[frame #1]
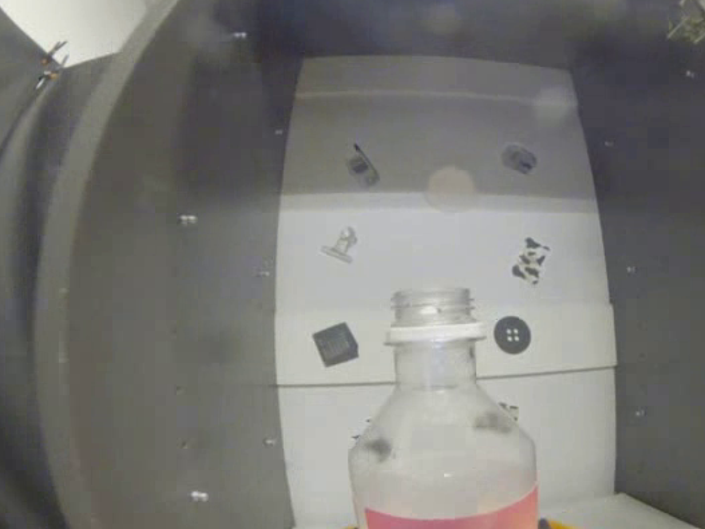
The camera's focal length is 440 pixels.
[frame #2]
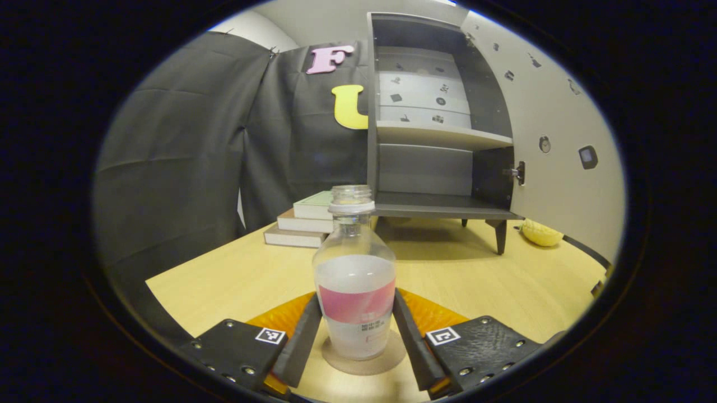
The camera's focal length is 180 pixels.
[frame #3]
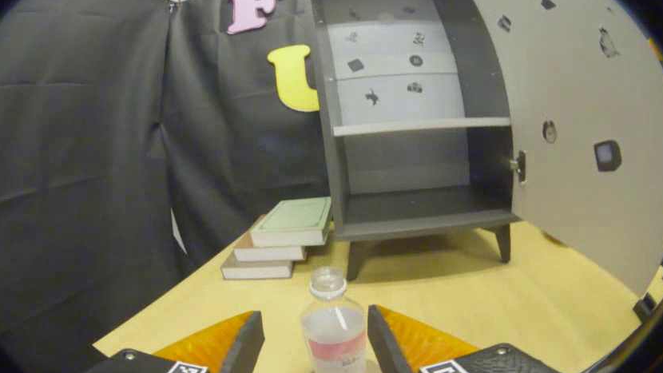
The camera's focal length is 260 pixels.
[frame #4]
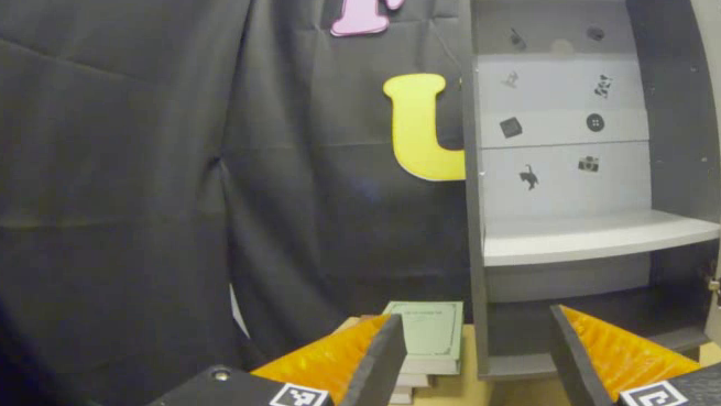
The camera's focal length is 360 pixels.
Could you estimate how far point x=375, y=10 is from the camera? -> Close to 956 millimeters.
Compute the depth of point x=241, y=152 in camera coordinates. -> Around 1065 millimeters.
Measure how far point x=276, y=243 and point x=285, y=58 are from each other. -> It's about 648 millimeters.
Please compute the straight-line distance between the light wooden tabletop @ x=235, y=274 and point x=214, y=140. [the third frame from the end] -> roughly 810 millimeters
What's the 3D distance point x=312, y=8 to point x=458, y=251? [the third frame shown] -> They're about 682 millimeters apart.
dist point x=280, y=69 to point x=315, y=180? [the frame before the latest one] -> Best guess: 517 millimeters.
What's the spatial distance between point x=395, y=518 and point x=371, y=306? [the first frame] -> 338 millimeters
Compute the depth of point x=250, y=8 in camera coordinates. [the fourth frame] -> Around 1060 millimeters.
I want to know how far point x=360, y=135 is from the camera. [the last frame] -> 968 millimeters.
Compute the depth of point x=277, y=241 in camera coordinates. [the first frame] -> 460 millimeters, roughly.
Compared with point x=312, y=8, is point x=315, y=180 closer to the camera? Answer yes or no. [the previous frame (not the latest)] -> no
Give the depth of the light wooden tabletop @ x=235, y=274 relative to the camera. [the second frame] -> That's 310 millimeters.
